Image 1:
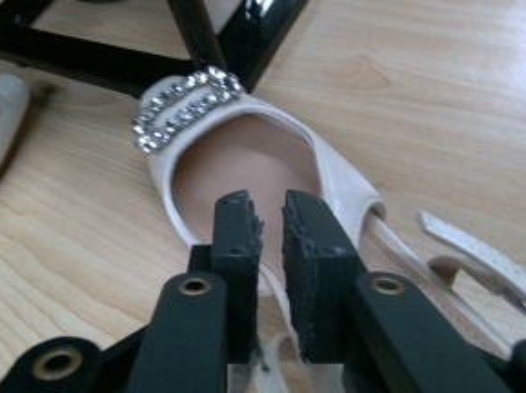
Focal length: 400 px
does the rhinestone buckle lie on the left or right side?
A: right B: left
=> B
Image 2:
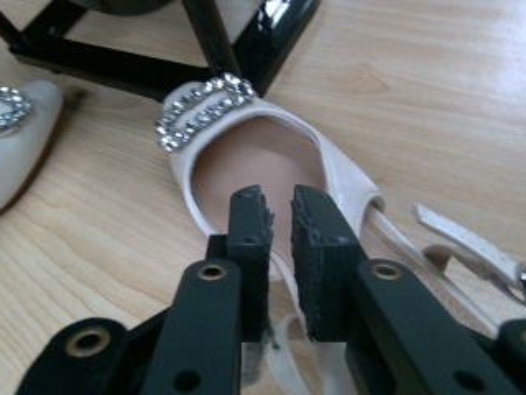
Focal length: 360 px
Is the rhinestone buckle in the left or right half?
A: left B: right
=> A
